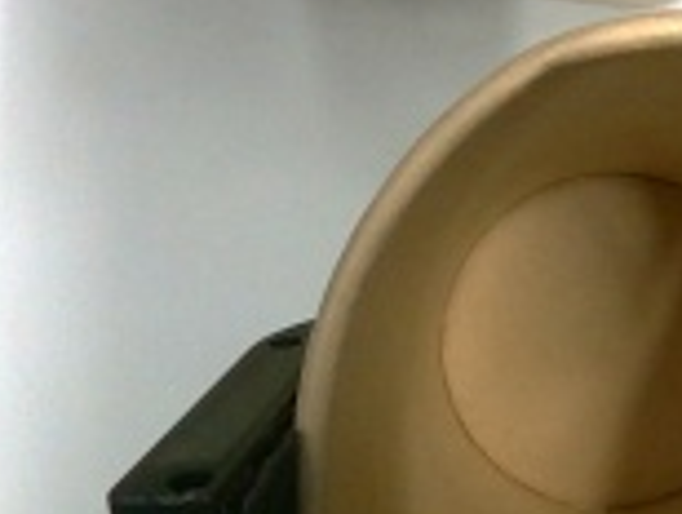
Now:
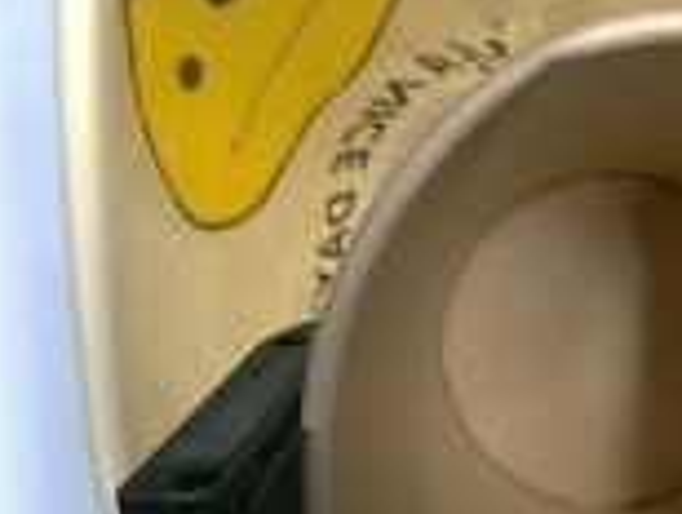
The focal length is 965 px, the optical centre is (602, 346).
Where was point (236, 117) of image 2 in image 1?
out of view
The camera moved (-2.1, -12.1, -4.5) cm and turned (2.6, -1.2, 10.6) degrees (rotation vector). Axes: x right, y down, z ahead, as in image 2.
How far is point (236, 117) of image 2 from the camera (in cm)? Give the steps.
In image 1: out of view, so can't triangulate
Estimated depth ≈ 23.9 cm
